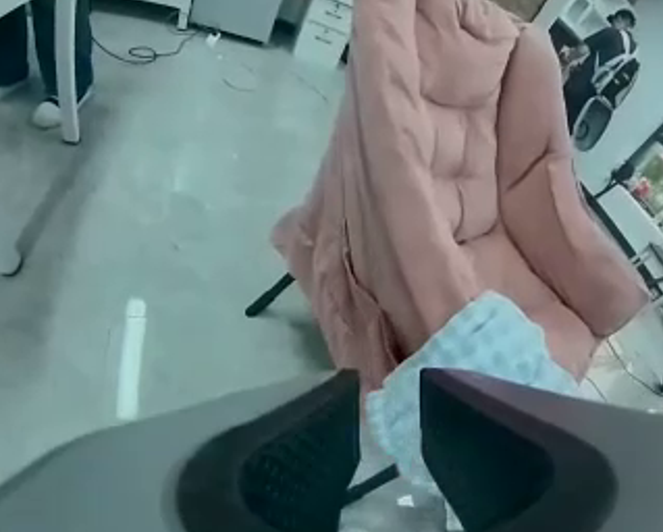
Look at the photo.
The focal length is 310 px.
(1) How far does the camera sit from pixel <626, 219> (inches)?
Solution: 88 inches or so.
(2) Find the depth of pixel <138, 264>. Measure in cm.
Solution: Close to 78 centimetres.
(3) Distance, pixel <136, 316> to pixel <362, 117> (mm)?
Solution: 723 millimetres or so.
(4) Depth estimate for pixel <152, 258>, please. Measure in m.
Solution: 0.81 metres or so.
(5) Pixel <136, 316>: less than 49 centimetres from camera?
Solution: no
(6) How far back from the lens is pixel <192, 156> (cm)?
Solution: Somewhere near 105 centimetres.
